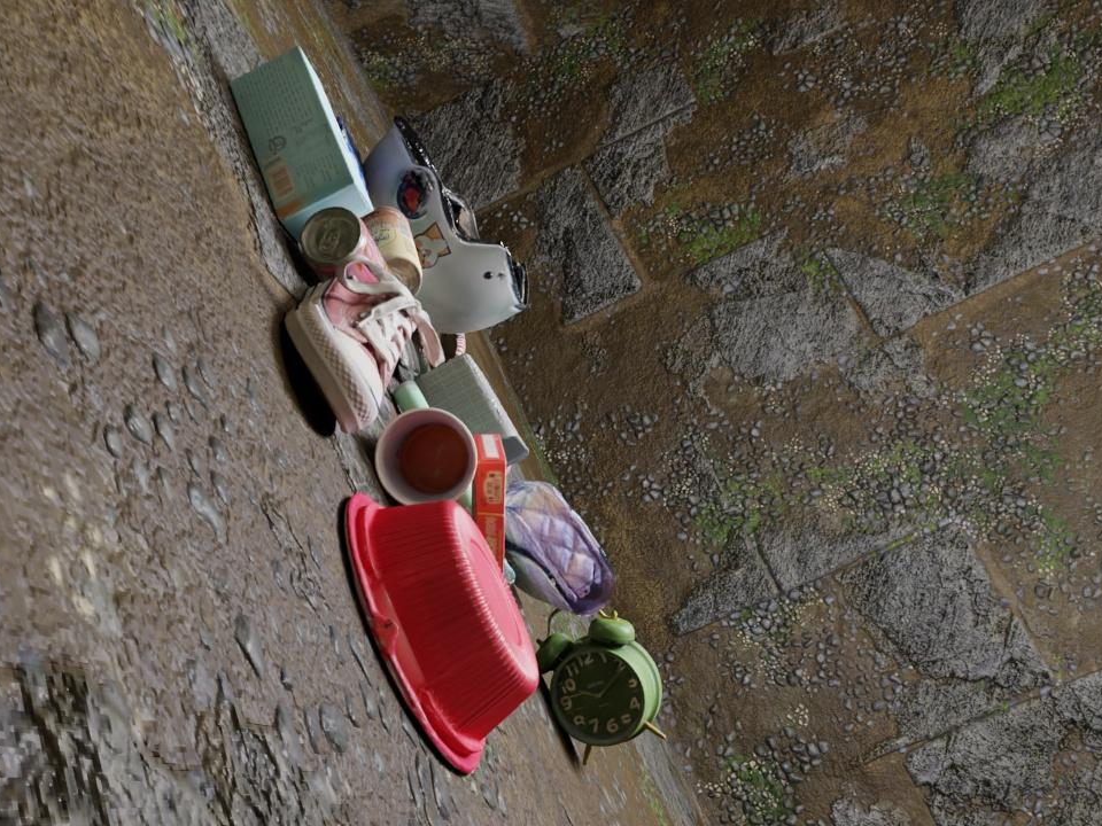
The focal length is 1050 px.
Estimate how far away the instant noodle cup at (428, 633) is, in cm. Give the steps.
Edge pixels: (357, 493), (476, 768)
Real size: about 19.4 cm
Apparent size = sqrt((476 - 357)^2 + (768 - 493)^2) = 300 px
Depth = focal length * real size / apparent size = 1050 * 19.4 / 300 = 67.9 cm
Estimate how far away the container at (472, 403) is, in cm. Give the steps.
Edge pixels: (447, 360), (511, 464)
Real size: about 13.3 cm
Apparent size = sqrt((511 - 447)^2 + (464 - 360)^2) = 122 px
Depth = focal length * real size / apparent size = 1050 * 13.3 / 122 = 114.5 cm
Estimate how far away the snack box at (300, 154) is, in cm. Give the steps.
Edge pixels: (296, 47), (358, 216)
Real size: about 16.2 cm
Apparent size = sqrt((358 - 296)^2 + (216 - 47)^2) = 180 px
Depth = focal length * real size / apparent size = 1050 * 16.2 / 180 = 94.5 cm
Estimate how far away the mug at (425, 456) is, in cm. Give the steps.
Edge pixels: (374, 455), (475, 455)
Real size: about 8.2 cm
Apparent size = 475 - 374 = 101 px
Depth = focal length * real size / apparent size = 1050 * 8.2 / 101 = 85.2 cm
